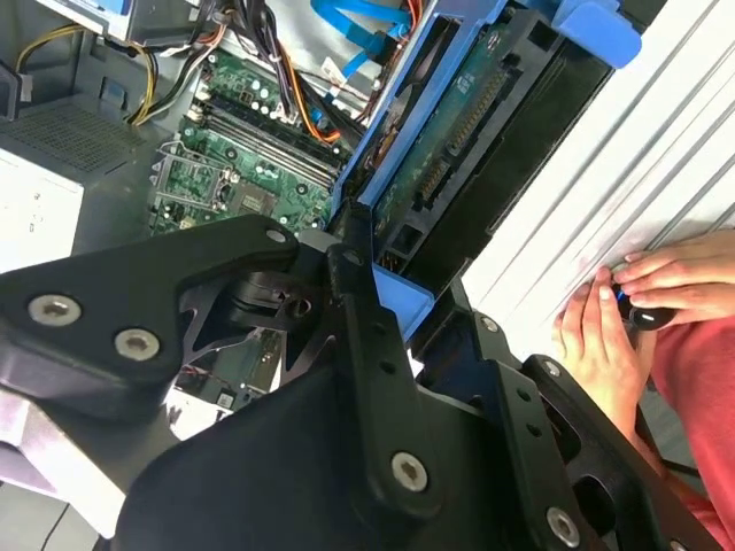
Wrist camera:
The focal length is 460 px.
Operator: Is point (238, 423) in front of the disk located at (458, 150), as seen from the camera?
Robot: yes
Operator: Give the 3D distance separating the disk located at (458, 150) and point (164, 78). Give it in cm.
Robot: about 39.3cm
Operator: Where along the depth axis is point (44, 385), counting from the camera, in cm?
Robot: about 6.3cm
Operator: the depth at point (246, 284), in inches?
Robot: about 4.1in
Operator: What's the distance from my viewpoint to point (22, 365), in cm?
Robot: about 6.2cm
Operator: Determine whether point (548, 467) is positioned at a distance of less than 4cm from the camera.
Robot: no
